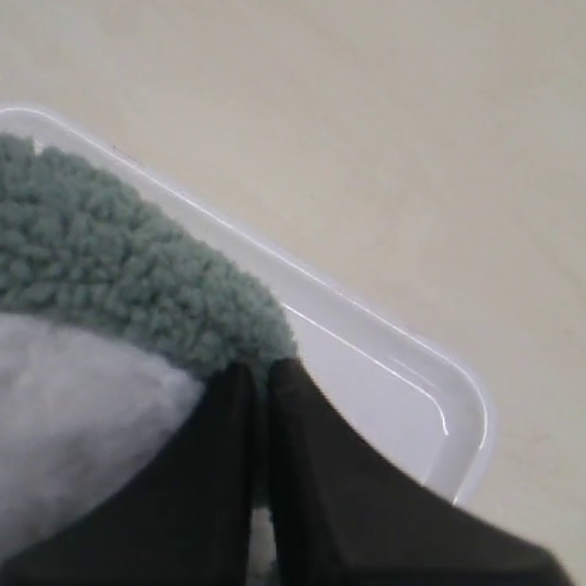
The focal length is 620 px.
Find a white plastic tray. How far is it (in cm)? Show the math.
Position in the image: (407, 395)
Edge pixels: (53, 113), (487, 461)
Apparent span = √((487 − 53)² + (461 − 113)²) = 556 px
Actual span ≈ 23.9 cm
Distance = focal length × actual span ÷ apparent span = 620 × 23.9 ÷ 556 = 26.7 cm
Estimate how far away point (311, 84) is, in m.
0.295
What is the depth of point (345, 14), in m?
0.305
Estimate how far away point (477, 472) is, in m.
0.252
